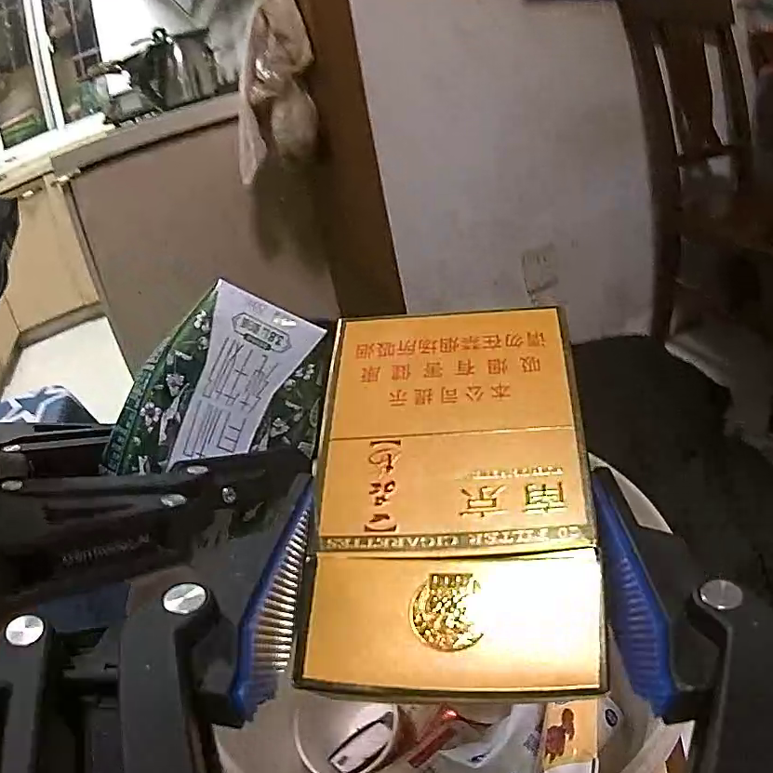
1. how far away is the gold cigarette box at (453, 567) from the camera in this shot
93 mm.
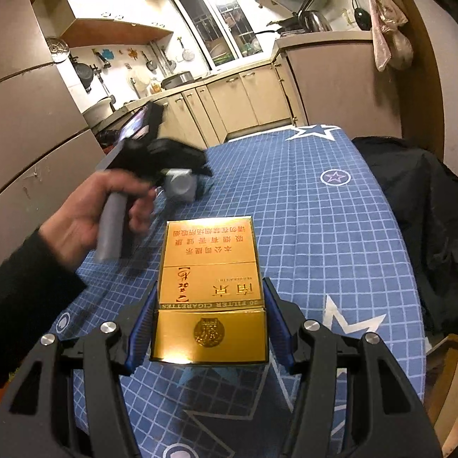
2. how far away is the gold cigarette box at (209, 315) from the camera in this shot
93 mm.
